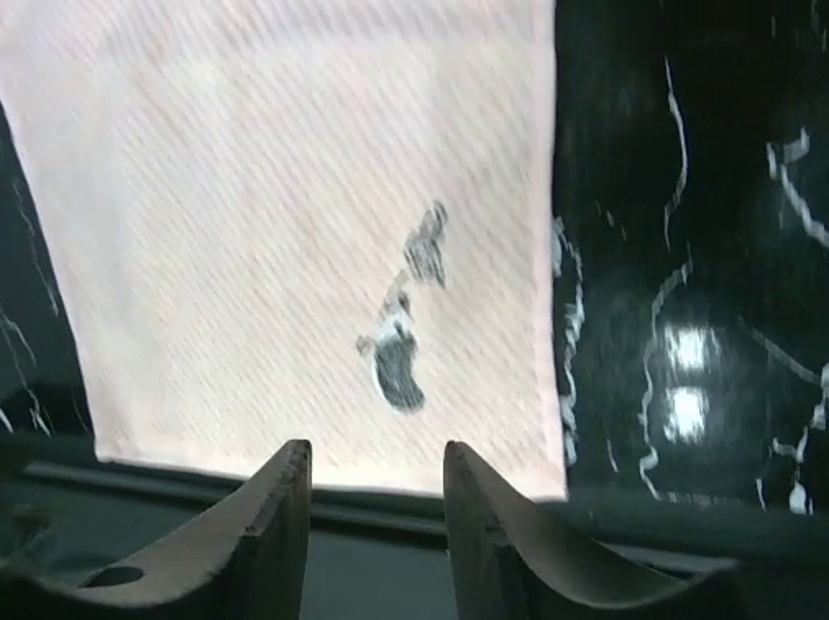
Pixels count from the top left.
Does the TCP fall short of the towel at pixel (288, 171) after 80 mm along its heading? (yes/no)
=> yes
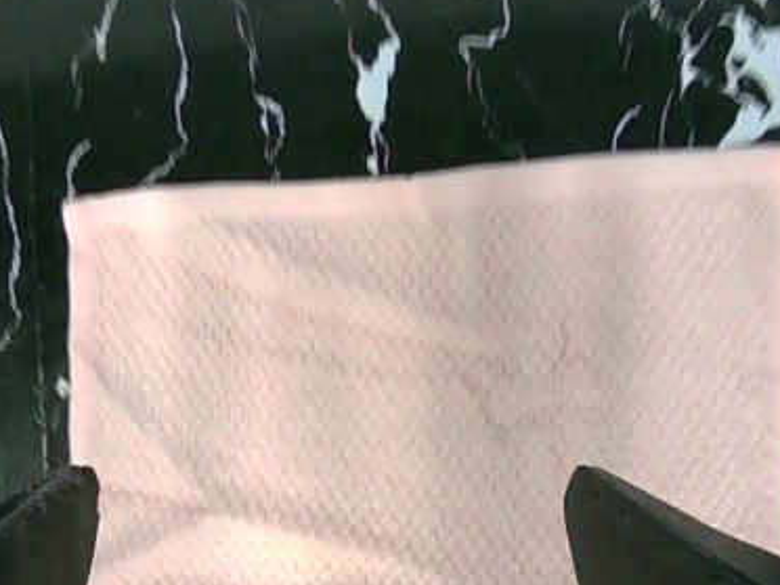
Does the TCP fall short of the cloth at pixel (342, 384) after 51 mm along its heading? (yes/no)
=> yes
